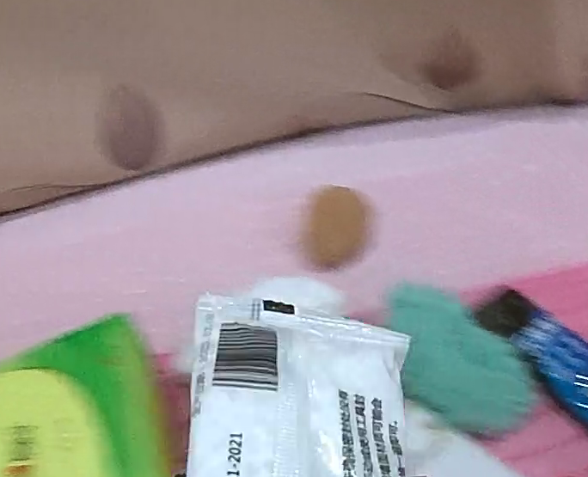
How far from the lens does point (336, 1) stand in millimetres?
393

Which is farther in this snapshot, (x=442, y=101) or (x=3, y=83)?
(x=442, y=101)

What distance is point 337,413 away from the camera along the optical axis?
11.4cm

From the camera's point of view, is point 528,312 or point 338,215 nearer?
point 528,312

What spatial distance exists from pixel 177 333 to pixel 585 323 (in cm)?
24.6

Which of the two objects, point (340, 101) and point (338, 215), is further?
point (340, 101)

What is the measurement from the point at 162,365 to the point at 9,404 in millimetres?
103

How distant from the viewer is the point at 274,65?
41.8cm

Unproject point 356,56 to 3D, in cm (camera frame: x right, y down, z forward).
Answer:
(5.1, -15.5, 42.5)

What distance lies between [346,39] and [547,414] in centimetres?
32.0

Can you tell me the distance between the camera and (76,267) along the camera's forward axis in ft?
1.223

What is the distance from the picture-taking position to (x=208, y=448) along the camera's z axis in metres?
0.103

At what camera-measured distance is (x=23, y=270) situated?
0.382 m

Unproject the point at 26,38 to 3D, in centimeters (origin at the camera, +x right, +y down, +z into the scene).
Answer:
(-20.6, -16.7, 35.8)

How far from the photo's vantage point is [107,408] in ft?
0.640

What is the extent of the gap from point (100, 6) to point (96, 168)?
0.461 feet

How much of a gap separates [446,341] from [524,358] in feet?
0.151

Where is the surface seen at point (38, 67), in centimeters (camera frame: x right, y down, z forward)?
(-20.1, -14.6, 37.5)

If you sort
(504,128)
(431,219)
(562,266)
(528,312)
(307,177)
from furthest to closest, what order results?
(504,128) → (307,177) → (431,219) → (562,266) → (528,312)

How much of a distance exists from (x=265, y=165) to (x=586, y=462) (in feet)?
1.075

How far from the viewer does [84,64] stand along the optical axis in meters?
0.384

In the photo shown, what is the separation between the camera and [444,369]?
0.228 meters

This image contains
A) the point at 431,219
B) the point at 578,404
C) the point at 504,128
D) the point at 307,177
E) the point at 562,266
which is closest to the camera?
the point at 578,404
